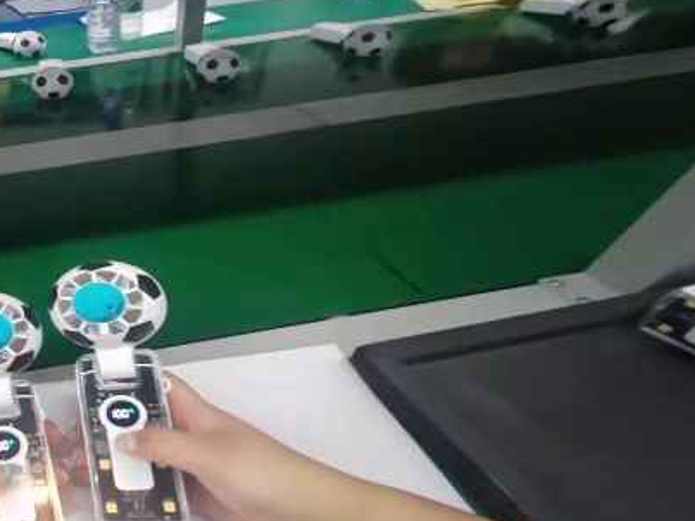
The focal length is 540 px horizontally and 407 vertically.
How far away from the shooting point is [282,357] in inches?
15.54

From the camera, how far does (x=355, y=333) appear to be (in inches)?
17.23

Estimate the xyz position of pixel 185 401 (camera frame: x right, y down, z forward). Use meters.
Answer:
(-0.074, 0.098, 0.287)

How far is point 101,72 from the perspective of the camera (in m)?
1.021

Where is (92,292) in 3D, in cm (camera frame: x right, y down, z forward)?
(-11.7, 2.3, 26.3)

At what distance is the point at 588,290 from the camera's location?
1.773 ft

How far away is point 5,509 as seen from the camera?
217mm

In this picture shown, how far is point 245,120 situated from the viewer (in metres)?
0.787

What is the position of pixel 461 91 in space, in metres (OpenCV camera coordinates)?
(0.135, -0.303, 0.912)

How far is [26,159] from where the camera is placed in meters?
0.630

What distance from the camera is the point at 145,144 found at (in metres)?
0.717

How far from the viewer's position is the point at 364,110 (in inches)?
32.23
